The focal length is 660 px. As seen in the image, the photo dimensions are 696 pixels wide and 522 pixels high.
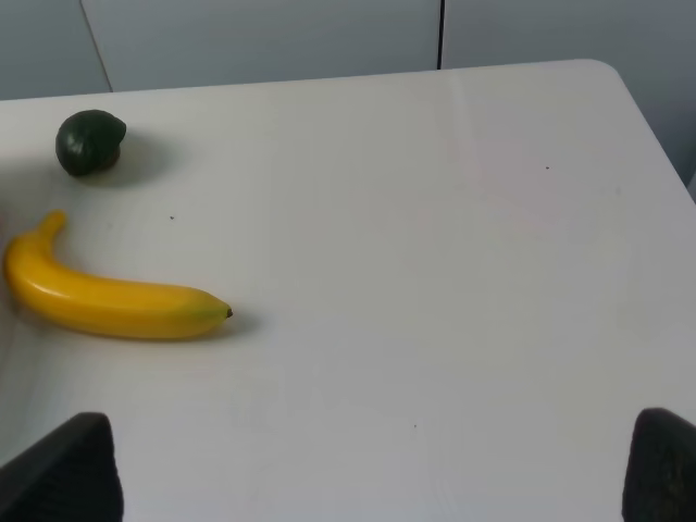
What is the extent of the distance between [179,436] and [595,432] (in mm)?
248

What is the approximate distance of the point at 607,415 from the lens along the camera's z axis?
40.4 centimetres

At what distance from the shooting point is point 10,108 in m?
0.61

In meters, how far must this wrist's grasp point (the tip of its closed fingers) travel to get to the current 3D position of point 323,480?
0.28

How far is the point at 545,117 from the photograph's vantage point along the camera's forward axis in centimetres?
59.5

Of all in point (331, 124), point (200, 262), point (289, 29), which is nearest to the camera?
point (200, 262)

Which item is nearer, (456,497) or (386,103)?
(456,497)

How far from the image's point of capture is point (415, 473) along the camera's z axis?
382 mm

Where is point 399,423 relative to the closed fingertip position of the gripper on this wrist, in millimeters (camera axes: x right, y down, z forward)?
(27, 68, 282)

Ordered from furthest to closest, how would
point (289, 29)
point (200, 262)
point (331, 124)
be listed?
point (289, 29)
point (331, 124)
point (200, 262)

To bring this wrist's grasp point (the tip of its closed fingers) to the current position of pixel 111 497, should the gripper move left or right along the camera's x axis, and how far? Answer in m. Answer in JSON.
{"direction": "left", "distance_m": 0.048}

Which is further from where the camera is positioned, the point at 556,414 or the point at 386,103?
the point at 386,103

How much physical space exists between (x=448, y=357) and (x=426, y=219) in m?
0.13

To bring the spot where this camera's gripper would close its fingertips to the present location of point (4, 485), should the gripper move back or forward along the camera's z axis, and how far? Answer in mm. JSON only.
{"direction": "back", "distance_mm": 27}

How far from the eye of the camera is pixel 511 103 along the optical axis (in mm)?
608

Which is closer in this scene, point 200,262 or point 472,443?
point 472,443

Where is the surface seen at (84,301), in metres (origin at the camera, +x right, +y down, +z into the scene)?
(-0.171, 0.025, 0.429)

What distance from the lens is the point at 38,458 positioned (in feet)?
0.33

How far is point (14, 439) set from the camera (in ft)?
1.31

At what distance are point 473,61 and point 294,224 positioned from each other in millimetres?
347

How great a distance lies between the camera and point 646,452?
120 mm

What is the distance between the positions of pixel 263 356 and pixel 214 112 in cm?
26.8

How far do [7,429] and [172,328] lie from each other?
11.2cm

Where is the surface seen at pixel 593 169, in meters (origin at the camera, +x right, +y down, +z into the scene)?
(0.200, -0.077, 0.551)

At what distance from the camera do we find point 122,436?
39.9 cm

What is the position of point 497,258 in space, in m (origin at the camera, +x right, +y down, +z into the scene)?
(0.108, -0.003, 0.488)

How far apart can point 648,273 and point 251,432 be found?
0.30 meters
